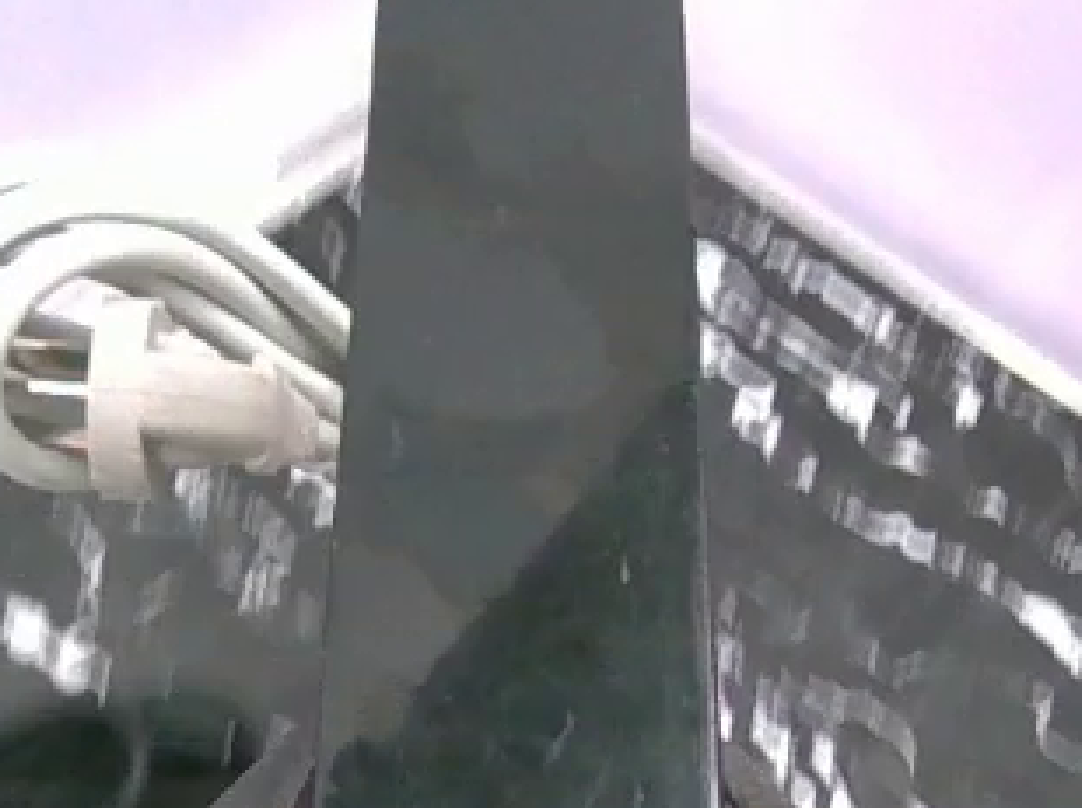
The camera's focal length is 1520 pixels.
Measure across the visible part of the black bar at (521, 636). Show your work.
Physical size ≈ 2.9 cm
Endpoints: (327, 636), (705, 636)
Apparent size = 705 - 327 = 378 px
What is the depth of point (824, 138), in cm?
64.9
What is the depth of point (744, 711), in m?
0.46
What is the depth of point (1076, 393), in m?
0.59
